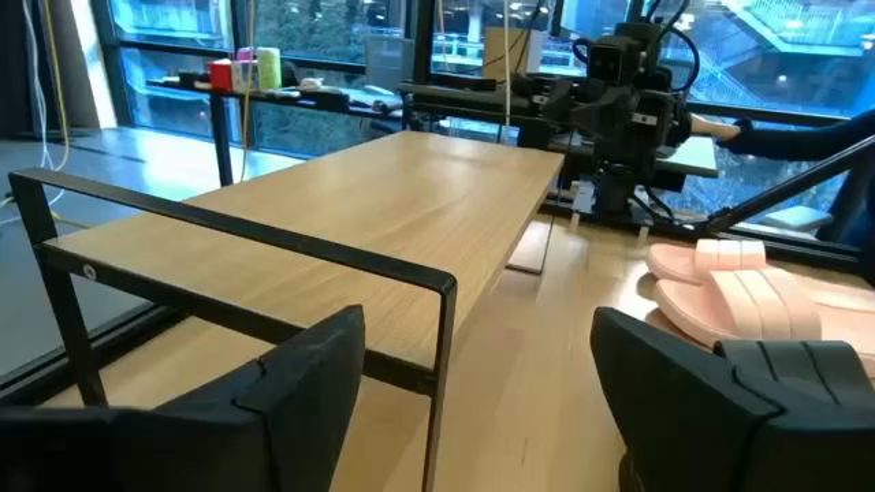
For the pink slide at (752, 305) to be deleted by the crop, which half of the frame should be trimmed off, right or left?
right
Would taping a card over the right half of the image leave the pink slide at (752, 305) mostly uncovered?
no
